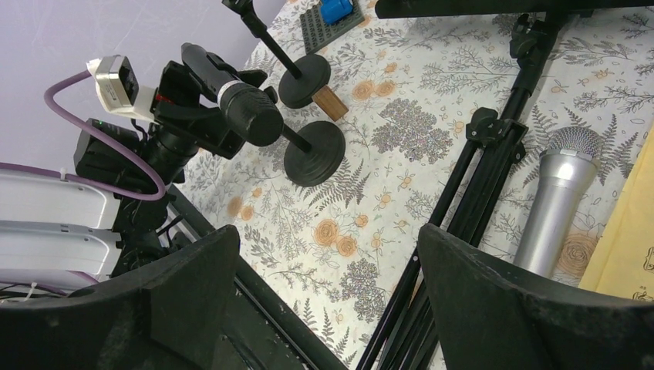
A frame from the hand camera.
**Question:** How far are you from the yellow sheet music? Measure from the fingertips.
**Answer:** 29.0cm.

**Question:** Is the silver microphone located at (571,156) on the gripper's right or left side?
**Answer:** Right.

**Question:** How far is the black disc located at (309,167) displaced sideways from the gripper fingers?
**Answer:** Left 3.1cm.

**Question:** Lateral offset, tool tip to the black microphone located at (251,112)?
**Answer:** Left 6.7cm.

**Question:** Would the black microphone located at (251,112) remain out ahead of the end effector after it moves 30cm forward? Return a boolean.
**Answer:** False

